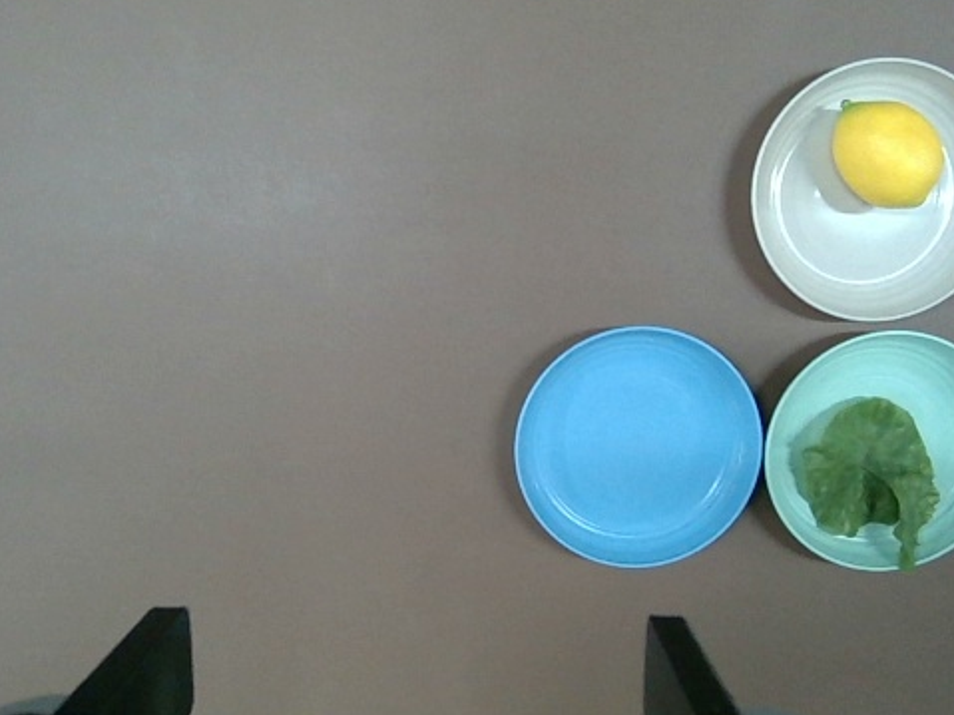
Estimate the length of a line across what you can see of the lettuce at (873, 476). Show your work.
Real span: about 11.0 cm
Endpoints: (845, 534), (906, 413)
Span in pixels = sqrt((906 - 845)^2 + (534 - 413)^2) = 136 px
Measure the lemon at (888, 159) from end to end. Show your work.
Real span: about 7.3 cm
Endpoints: (888, 102), (888, 206)
Span in pixels = 206 - 102 = 104 px
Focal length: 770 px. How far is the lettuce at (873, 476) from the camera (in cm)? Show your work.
Depth = focal length * real span / span in pixels = 770 * 11.0 / 136 = 62.3 cm
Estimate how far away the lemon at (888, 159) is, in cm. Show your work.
Depth = focal length * real span / span in pixels = 770 * 7.3 / 104 = 54.0 cm
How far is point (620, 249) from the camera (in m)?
0.618
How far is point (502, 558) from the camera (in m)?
0.655
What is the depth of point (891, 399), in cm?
62.4
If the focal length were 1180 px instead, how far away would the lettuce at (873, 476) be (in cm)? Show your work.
Depth = focal length * real span / span in pixels = 1180 * 11.0 / 136 = 95.4 cm
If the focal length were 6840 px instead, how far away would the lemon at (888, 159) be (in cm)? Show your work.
Depth = focal length * real span / span in pixels = 6840 * 7.3 / 104 = 480.1 cm
